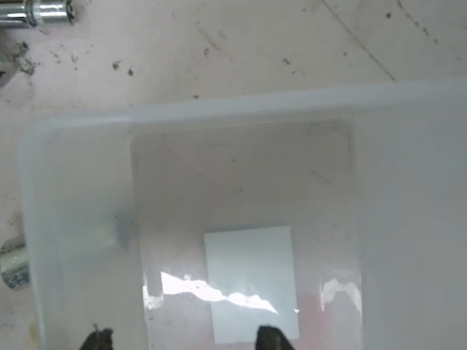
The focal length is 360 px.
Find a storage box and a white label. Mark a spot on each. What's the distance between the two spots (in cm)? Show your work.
Storage box: at (284, 96), depth ≈ 14.5 cm
White label: at (249, 281), depth ≈ 15.2 cm
Difference in the image plane ≈ 7.3 cm
Depth difference = 15.2 − 14.5 = 0.7 cm
Straight-line distance = √(difference in the image plane² + depth difference²) = √(7.3² + 0.7²) = 7.3 cm
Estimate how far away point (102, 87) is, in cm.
15.0
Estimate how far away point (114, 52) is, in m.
0.148
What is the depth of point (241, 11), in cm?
14.3
